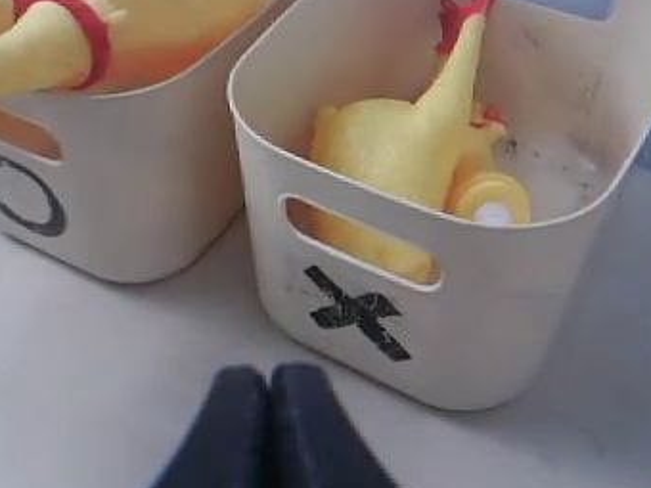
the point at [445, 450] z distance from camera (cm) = 46.1
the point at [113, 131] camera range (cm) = 43.1
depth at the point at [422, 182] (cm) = 46.6
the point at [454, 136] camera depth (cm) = 48.5
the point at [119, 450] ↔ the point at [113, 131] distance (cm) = 15.4
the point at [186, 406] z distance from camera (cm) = 47.5
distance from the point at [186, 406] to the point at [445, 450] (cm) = 12.8
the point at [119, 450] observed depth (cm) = 45.7
